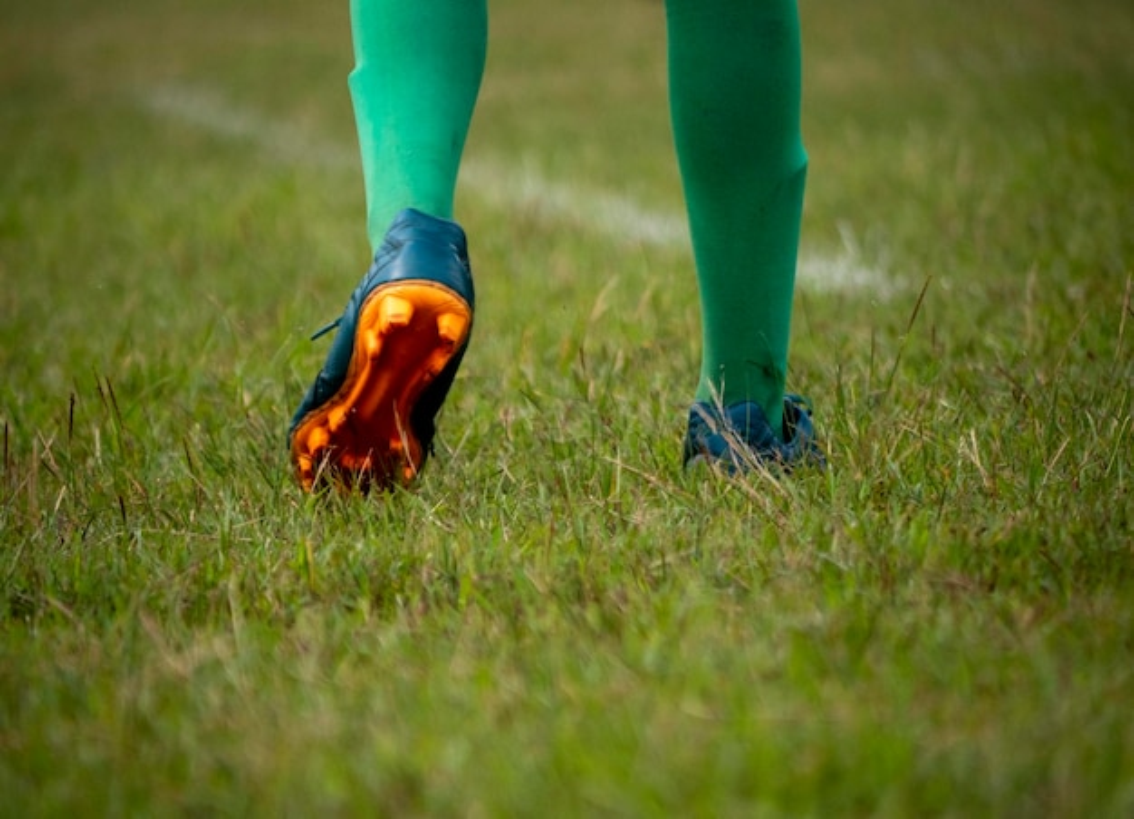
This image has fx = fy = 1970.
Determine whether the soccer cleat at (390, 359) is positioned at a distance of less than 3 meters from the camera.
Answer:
Yes
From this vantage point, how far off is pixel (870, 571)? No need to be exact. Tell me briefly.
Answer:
Depth: 1.4 meters.
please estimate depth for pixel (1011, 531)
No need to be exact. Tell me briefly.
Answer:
Maybe 1.4 meters.
